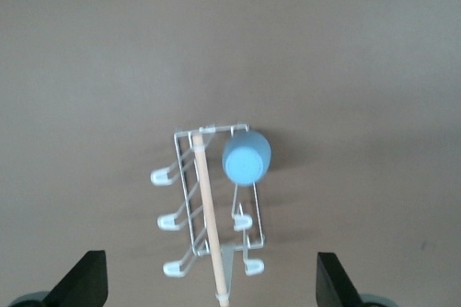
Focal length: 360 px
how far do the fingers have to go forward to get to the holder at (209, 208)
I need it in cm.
31.6cm
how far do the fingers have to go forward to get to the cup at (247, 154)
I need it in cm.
32.5cm
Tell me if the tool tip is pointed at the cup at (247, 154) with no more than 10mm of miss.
no
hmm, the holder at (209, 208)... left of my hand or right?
left
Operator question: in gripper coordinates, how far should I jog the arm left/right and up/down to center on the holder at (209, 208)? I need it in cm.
left: 2.3cm, then down: 5.9cm
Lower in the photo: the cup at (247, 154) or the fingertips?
the fingertips
